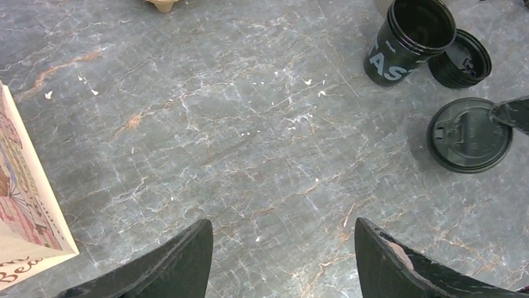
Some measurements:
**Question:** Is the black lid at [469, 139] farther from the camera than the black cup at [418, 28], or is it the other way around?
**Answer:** the black cup

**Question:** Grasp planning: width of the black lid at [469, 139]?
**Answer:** 7 cm

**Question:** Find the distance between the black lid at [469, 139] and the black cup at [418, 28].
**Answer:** 18 cm

